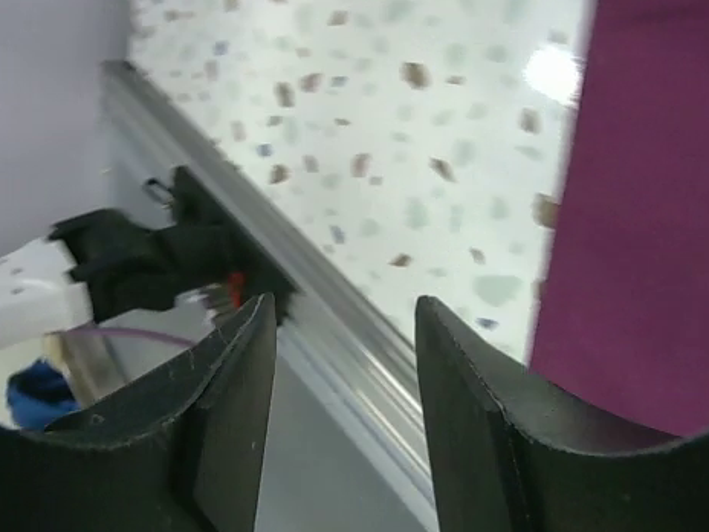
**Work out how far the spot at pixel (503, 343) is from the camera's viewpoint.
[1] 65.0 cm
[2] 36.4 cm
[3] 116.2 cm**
2

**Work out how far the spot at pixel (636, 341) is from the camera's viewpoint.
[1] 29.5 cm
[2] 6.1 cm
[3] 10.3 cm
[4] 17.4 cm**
1

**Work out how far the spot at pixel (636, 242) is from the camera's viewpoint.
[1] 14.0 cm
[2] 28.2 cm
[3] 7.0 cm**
2

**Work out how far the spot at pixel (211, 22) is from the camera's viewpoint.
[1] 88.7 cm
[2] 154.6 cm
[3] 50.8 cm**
3

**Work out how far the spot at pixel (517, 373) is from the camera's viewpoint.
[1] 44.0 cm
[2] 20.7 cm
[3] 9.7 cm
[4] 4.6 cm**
3

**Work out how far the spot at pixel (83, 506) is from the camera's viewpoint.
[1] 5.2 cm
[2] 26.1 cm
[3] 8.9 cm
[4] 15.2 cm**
1

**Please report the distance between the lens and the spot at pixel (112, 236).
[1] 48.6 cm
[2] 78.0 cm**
1

